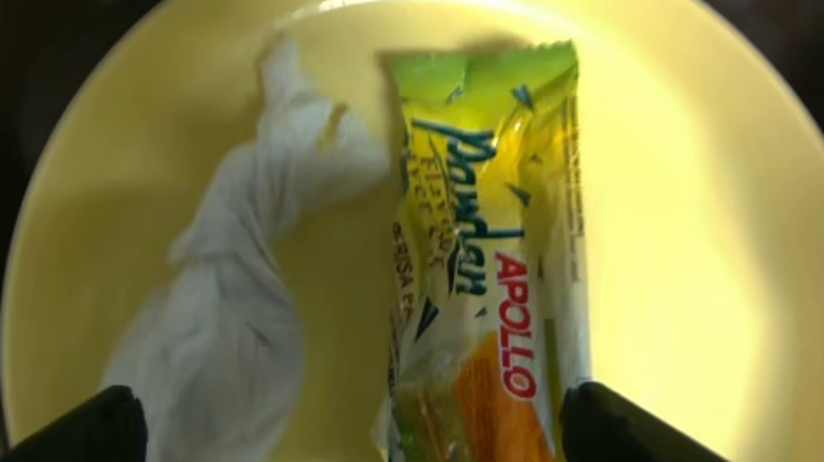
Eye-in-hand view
To slide the white tissue at column 208, row 360 to the horizontal centre of the photo, which way should it move, right or left?
A) left
B) right
B
If you cut the picture in two and binned the half without the white tissue at column 208, row 360, which half, right or left, did you bin?
A) right
B) left
A
Stitching this image onto the right end of a panorama, would the plate at column 739, row 342 sit nearer the stitch line than the far edge?
A) yes
B) no
B
